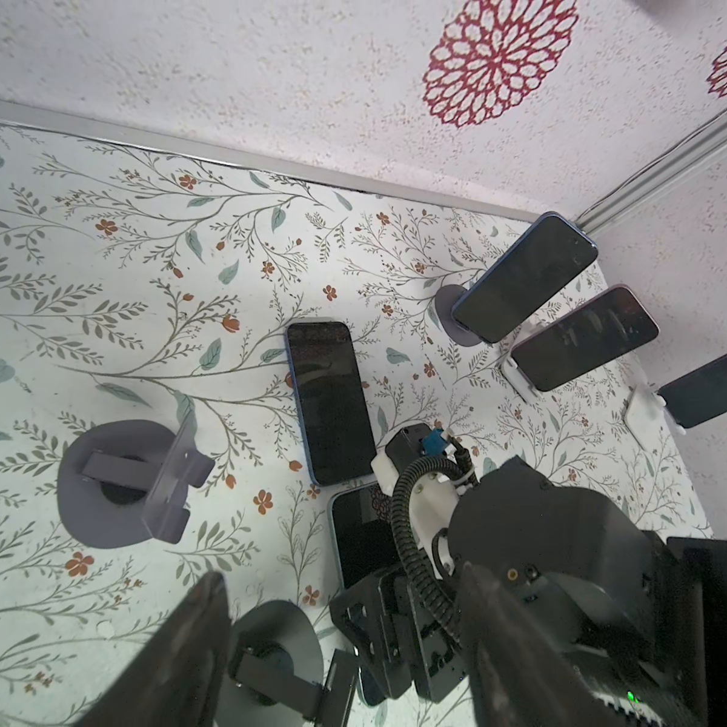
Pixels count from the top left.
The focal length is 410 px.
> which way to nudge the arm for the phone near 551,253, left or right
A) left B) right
B)
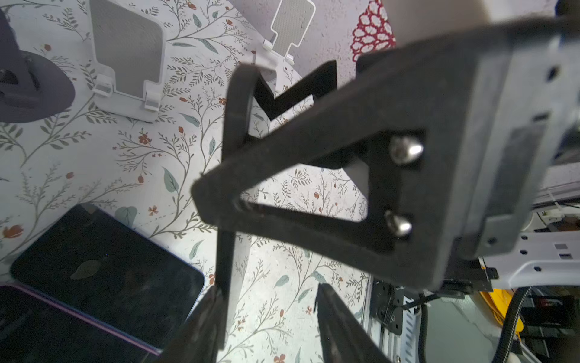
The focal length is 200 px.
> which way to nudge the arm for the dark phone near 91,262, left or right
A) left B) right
A)
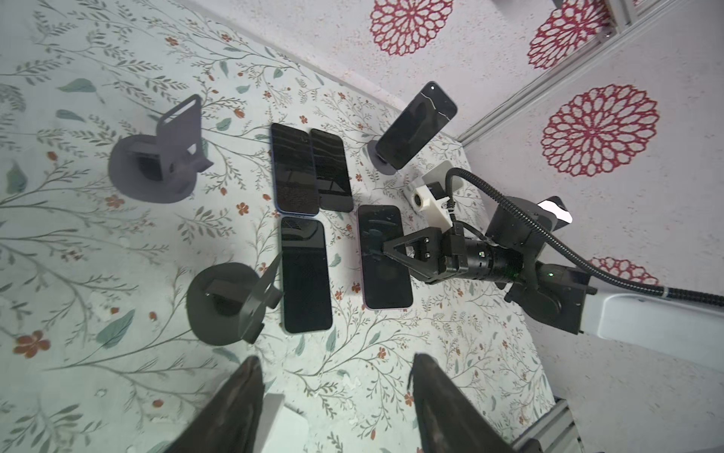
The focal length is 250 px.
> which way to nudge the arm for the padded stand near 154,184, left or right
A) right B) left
B)
